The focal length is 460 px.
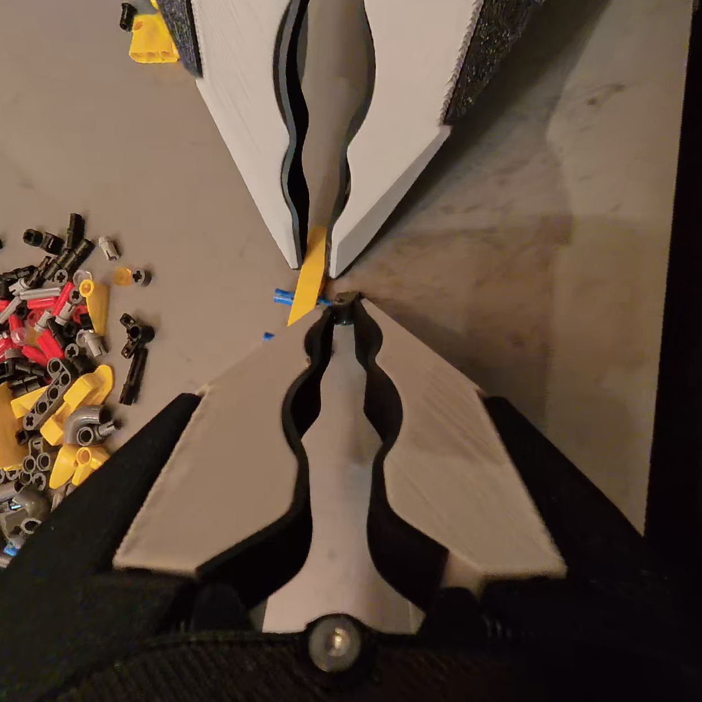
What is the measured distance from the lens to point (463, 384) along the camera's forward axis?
0.327 ft

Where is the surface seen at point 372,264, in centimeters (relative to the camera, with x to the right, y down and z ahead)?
(0.7, -3.1, 16.2)

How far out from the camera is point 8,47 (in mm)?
229

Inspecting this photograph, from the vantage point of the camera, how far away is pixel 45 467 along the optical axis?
7.31 inches

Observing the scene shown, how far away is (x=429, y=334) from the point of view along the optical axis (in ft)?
0.504

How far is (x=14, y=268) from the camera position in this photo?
211mm

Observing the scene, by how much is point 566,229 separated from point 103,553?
0.147 meters

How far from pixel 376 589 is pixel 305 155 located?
15.7 cm

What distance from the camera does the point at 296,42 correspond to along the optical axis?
4.46 inches

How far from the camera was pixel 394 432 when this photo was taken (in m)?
0.089

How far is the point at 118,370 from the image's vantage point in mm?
188

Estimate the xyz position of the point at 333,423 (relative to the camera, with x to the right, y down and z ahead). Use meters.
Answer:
(-0.006, 0.026, 0.159)

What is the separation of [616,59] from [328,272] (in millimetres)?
113

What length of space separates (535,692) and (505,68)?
173 mm

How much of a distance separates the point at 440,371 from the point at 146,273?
137mm

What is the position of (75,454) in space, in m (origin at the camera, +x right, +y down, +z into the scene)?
(-0.112, 0.042, 0.181)

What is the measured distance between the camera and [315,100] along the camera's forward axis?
0.176 m
